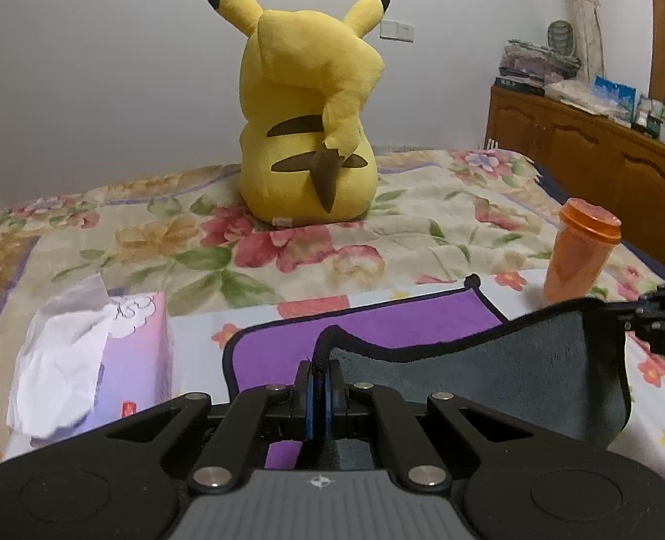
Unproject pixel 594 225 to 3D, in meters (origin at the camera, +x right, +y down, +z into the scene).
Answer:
(0.277, -0.050, 0.309)

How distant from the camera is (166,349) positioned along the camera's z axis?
0.27 meters

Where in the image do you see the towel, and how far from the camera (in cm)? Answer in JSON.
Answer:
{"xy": [382, 325], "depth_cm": 34.9}

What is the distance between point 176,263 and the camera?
46.8cm

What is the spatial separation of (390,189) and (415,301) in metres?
0.39

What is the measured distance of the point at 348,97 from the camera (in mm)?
468

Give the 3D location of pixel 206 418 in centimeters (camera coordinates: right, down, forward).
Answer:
(-3.3, 3.8, 8.5)

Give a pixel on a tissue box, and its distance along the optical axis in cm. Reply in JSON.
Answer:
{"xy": [123, 363], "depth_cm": 21.1}

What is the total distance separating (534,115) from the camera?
1391 millimetres

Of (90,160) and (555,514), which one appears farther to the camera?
(90,160)

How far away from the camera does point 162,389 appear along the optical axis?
22.3 cm

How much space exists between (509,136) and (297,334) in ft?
5.66

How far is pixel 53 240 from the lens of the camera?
47.6 centimetres

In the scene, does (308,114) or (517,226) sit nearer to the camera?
(308,114)

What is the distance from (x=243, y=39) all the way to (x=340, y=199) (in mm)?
1088

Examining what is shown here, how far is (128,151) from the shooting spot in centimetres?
127.1

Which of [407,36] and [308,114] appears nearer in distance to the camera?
[308,114]

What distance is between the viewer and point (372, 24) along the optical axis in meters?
0.57

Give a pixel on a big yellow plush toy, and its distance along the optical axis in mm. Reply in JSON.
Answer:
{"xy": [309, 118], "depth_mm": 508}

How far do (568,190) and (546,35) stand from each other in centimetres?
103.4
